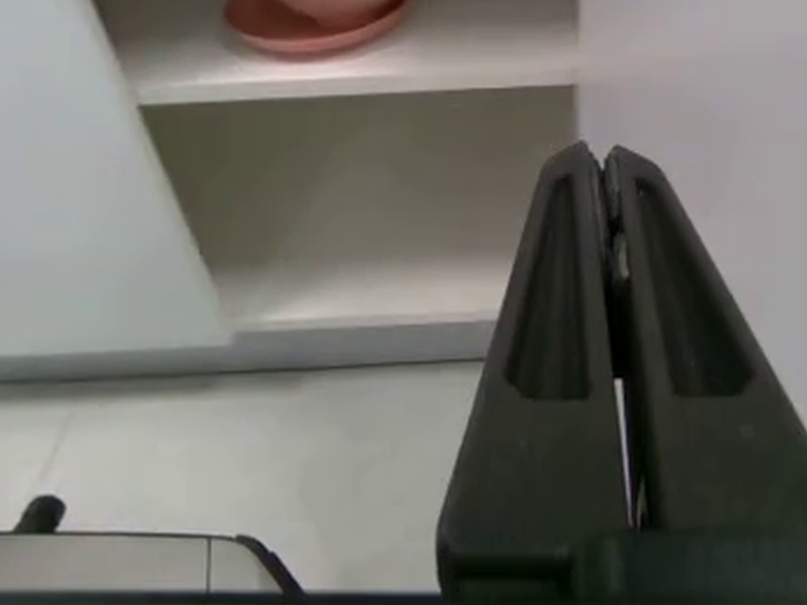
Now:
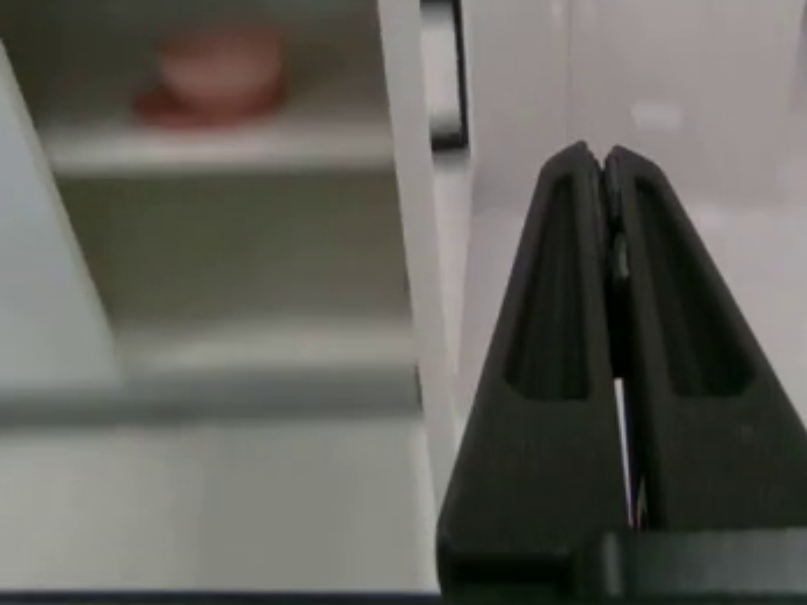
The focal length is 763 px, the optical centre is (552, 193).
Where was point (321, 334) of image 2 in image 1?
[448, 279]
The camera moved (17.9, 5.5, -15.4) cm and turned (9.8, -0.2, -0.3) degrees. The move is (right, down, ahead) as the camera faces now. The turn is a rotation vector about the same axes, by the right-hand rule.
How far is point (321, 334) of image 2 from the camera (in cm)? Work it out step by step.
Same point in image 1: (448, 279)
Lens distortion: small
Without the rotation = (448, 279) rotated by (-9.8, 0.2, 0.3) degrees = (446, 414)
Parallax in x = 446 - 321 = 125 px
Pixels from centre = 446 - 552 = -106 px
Depth = (focal length * move right - pixels from centre * move ahead) / parallax = (763 * 17.9 - (-106) * (-15.4)) / 125 = (13657.7 - 1632.4) / 125 = 12025.3 / 125 = 96.2 cm
